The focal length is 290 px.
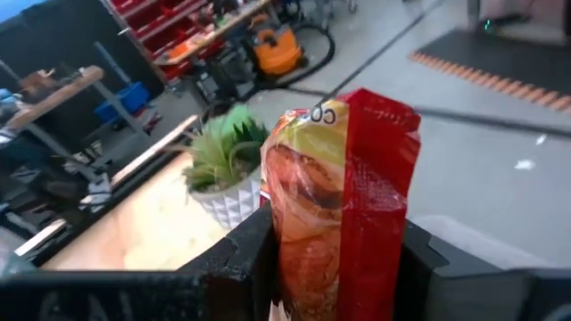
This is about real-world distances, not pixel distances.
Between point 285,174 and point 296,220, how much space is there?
1.2 cm

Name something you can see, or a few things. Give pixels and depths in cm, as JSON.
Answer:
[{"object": "dark red noodle packet", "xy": [343, 214], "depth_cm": 6.7}]

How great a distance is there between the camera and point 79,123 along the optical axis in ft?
10.317

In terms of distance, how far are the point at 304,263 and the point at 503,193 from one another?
136.1 centimetres

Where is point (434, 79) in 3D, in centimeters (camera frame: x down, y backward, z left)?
(-53.5, -187.1, -95.7)

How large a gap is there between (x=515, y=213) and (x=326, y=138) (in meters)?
1.304

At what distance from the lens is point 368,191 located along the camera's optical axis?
6.7 cm

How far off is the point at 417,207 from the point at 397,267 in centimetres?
131.0

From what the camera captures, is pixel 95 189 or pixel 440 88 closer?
pixel 95 189

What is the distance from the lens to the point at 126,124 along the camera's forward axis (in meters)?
3.216

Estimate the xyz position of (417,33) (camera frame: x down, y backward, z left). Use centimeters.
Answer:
(-109.7, -244.8, -110.9)

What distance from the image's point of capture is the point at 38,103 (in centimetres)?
210.1

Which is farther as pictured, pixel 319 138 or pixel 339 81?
pixel 339 81

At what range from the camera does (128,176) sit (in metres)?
0.730

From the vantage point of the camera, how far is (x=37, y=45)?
3.432 m

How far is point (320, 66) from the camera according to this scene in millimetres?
2808

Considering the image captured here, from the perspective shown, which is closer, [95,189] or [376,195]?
[376,195]

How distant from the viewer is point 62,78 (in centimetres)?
239.6
